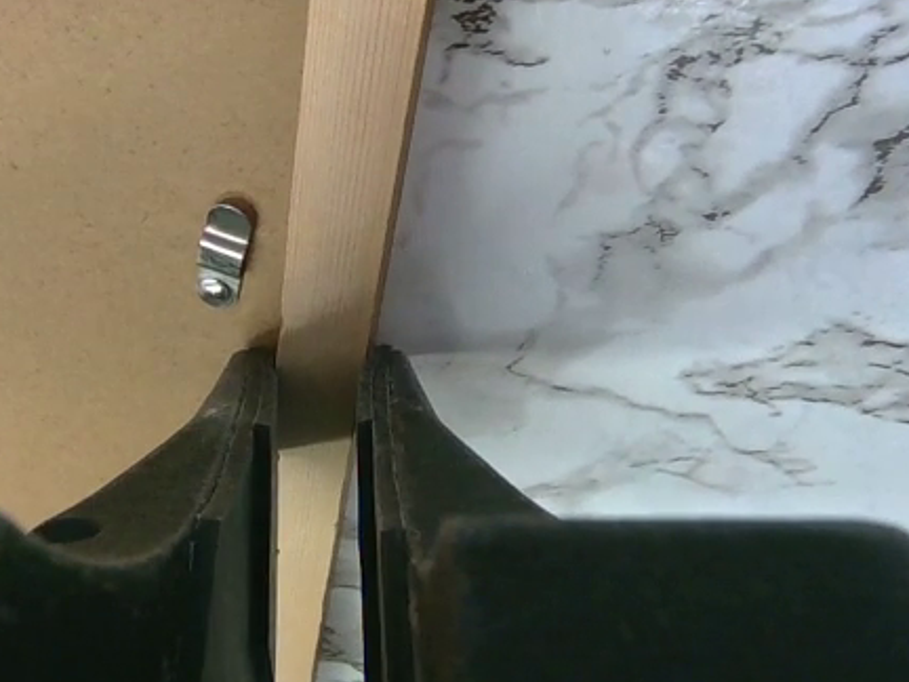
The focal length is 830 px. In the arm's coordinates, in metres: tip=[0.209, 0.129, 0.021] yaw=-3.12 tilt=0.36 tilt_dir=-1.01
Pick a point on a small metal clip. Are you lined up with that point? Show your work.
Small metal clip: at (226, 236)
Where the gripper would land: (327, 372)
Offset right in the picture ~ -0.017 m
Offset up in the picture ~ 0.023 m
Picture right, in the arm's axes = (cos(yaw), sin(yaw)) = (cos(-3.12), sin(-3.12)) = (-1.000, -0.022)
Picture up, in the arm's axes = (-sin(yaw), cos(yaw)) = (0.022, -1.000)
Move = offset right * picture right + offset up * picture up = -0.017 * (-1.000, -0.022) + 0.023 * (0.022, -1.000) = (0.018, -0.023) m
Target = tip + move = (0.209, 0.129) + (0.018, -0.023) = (0.227, 0.106) m
Length of the move = sqrt(0.018**2 + (-0.023)**2) = 0.029 m
Lined up (within 0.02 m)? 0.029 >= 0.02, so no
